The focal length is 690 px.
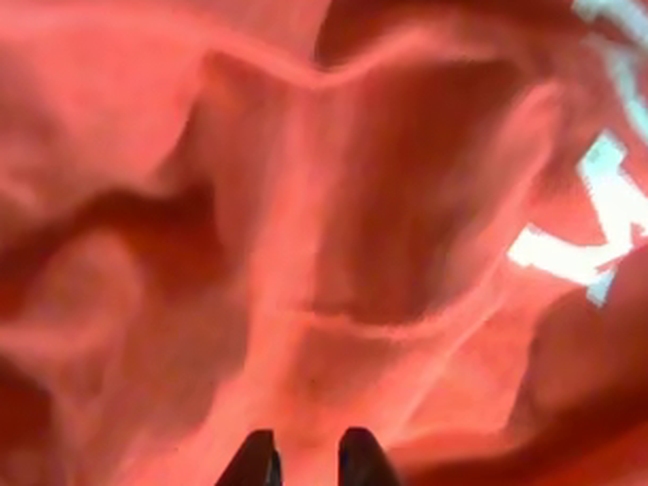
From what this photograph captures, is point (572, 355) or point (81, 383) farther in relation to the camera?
point (572, 355)

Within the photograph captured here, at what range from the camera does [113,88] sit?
107 mm

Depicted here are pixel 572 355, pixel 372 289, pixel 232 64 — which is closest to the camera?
pixel 232 64

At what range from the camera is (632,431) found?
17.0 cm

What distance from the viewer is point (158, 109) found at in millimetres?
111

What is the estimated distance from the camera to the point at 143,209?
0.120 metres

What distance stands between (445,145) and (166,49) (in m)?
0.049

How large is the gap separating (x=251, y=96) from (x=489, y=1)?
4.1cm

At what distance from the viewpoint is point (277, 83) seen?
0.111 m

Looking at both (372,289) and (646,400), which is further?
(646,400)

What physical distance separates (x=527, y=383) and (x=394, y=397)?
0.038 metres

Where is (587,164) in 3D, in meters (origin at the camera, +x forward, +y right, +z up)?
(0.126, 0.048, 0.014)

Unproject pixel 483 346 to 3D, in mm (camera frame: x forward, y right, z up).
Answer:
(150, 34, -22)

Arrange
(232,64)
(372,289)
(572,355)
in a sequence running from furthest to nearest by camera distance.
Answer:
(572,355)
(372,289)
(232,64)

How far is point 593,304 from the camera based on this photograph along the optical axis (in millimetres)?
157

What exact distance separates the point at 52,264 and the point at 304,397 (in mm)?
56

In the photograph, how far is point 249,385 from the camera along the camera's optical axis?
13.6cm

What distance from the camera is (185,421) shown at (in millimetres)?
133

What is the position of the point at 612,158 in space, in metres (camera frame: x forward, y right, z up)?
(0.126, 0.053, 0.016)

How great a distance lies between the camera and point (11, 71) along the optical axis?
10.2cm

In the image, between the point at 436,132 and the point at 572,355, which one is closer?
the point at 436,132

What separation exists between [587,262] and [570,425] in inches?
1.99

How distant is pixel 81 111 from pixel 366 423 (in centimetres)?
8.4
